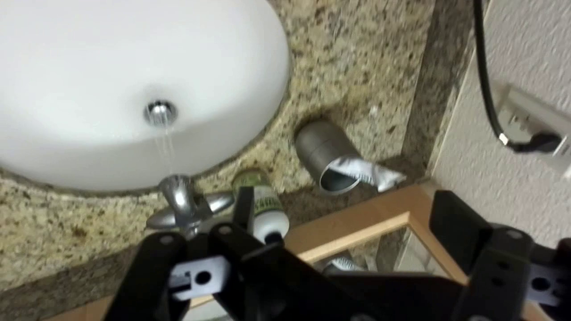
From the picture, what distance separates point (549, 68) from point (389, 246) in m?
0.477

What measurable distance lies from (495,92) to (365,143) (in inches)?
9.01

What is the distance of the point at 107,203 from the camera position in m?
0.497

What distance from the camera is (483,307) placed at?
7.3cm

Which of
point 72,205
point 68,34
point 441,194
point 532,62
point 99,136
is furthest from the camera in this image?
point 72,205

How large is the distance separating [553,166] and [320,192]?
0.363 meters

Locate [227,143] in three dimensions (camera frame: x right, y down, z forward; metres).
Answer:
(-0.092, -0.030, 0.519)

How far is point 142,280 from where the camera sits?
89mm

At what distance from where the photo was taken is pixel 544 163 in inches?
16.59

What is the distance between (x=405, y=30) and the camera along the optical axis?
0.490 m

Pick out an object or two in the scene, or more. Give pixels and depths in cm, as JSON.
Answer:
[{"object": "faucet", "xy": [178, 200], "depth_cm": 44.3}, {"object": "white basin", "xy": [209, 58], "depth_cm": 41.6}]

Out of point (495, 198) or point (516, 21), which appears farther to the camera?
point (495, 198)

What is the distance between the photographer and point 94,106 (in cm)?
41.1

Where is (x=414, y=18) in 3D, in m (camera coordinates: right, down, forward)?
(0.190, -0.212, 0.483)

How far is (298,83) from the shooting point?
1.583ft

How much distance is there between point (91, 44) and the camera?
362 mm

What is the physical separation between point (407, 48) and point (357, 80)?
92 mm

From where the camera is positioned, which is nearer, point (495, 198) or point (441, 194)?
point (441, 194)
